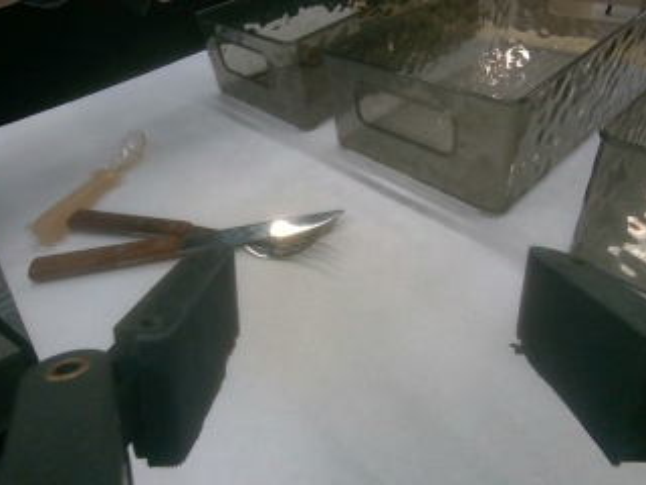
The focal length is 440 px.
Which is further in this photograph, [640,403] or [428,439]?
[428,439]

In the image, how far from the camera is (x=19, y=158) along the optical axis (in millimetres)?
421

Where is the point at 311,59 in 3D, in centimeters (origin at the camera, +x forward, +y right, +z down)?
(34.6, -0.8, -14.4)

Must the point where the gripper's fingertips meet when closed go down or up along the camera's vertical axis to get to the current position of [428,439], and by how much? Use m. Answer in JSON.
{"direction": "down", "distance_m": 0.075}

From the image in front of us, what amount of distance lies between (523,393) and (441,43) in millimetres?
317

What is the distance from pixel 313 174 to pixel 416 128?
0.084m

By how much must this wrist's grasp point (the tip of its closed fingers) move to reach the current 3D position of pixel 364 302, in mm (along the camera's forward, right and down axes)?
(125, 10, 26)

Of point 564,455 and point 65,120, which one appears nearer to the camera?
point 564,455

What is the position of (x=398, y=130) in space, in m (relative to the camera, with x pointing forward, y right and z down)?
(0.302, 0.053, -0.077)

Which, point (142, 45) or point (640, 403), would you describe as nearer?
point (640, 403)

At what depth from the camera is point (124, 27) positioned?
1.054 m

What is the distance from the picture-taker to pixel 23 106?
107.8 centimetres

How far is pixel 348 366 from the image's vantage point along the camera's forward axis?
8.25 inches

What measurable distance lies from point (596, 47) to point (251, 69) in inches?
10.60

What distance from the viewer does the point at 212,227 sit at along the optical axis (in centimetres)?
30.3

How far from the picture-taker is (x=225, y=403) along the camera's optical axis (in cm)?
20.6

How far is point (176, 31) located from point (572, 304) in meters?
1.214

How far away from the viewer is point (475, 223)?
26.7cm

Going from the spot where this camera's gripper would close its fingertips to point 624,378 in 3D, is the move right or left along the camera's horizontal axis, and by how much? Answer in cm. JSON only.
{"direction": "right", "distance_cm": 3.6}

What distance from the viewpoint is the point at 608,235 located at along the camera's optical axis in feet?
0.678

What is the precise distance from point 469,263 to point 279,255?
0.112m

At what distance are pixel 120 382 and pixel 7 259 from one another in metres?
0.309

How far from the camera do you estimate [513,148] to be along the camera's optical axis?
236mm

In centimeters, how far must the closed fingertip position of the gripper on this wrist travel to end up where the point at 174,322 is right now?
5.6

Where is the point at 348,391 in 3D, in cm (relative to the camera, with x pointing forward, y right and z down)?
(20.0, 1.2, 6.8)

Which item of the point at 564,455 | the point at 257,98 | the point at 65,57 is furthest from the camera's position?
the point at 65,57

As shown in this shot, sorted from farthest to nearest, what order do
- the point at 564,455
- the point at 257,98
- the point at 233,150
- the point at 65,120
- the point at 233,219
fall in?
the point at 65,120 > the point at 257,98 > the point at 233,150 > the point at 233,219 > the point at 564,455
